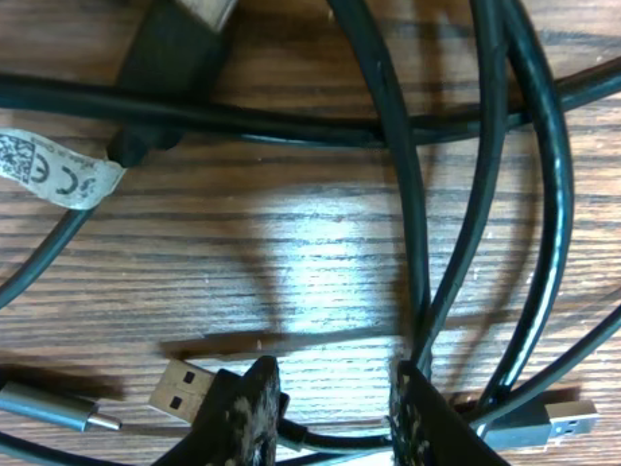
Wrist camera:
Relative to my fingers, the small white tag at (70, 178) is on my left.
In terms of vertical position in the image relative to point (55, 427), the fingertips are further up.
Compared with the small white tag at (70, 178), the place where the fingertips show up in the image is lower.
